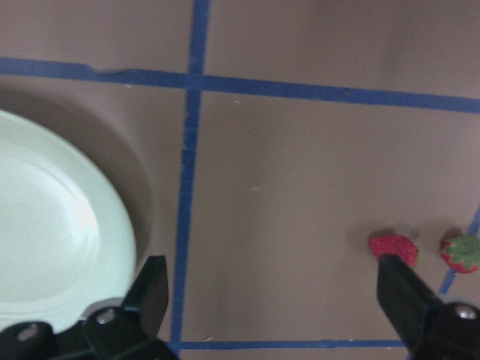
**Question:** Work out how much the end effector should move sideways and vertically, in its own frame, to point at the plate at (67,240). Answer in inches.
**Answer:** left: 5.5 in, down: 0.9 in

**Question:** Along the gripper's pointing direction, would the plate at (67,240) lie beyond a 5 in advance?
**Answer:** no

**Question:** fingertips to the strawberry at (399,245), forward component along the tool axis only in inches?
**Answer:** approx. 4.2 in

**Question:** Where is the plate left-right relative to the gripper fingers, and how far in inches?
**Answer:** left: 5.5 in

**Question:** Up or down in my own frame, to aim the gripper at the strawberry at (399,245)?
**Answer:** down

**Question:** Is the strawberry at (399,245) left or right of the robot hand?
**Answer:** right

